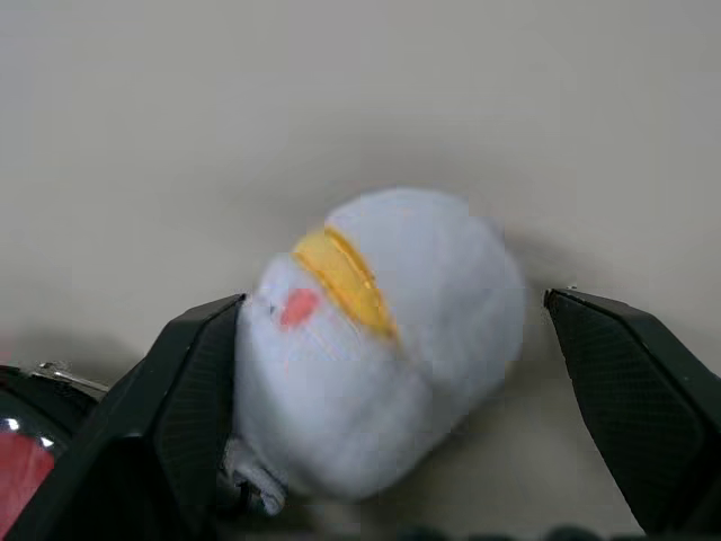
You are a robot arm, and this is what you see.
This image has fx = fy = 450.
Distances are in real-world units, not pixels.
(1) The point at [356, 381] to the point at [203, 326], how far?
Solution: 0.028 m
(2) Which of these two is further from the camera: the point at [46, 445], the point at [640, 342]?
Solution: the point at [46, 445]
(3) In this image, is the point at [231, 340] over 0.04 m away from the camera? (Y/N)
Solution: Y
(4) Can you measure the point at [231, 340] to the point at [640, 342]?
Solution: 0.071 m
(5) Q: distance between the point at [46, 445] and the point at [555, 317]?
Solution: 0.113 m
